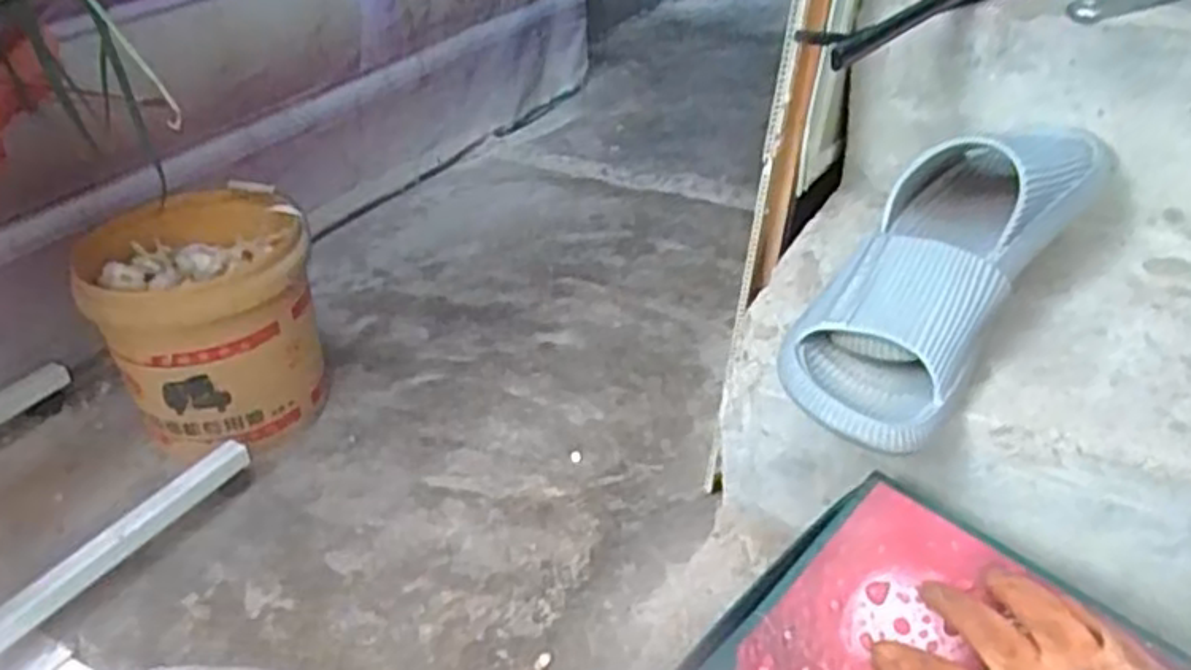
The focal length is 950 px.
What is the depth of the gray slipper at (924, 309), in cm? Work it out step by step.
Edges: (1053, 126), (834, 432)
True size parallel to the image plane ≈ 24.8 cm
Size in pixels = sqrt((1053 - 834)^2 + (432 - 126)^2) = 376 px
Distance from the camera = focal length * true size / size in pixels = 950 * 24.8 / 376 = 62.7 cm
